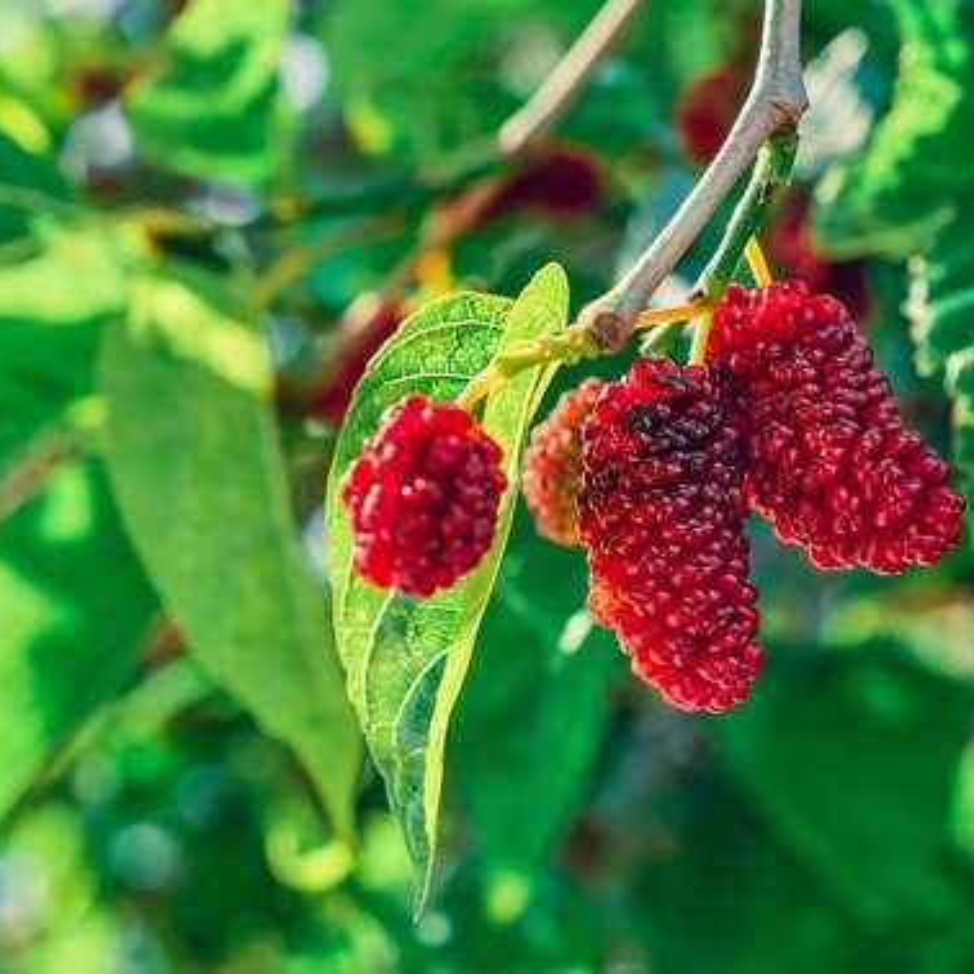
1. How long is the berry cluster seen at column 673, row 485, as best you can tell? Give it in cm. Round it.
4
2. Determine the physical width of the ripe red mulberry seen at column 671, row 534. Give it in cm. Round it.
1
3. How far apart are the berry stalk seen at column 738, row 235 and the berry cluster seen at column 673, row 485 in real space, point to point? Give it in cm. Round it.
2
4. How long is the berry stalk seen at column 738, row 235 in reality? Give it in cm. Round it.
2
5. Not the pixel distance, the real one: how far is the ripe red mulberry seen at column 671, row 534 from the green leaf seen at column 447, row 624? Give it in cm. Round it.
2
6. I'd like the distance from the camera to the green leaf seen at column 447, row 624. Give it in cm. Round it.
24
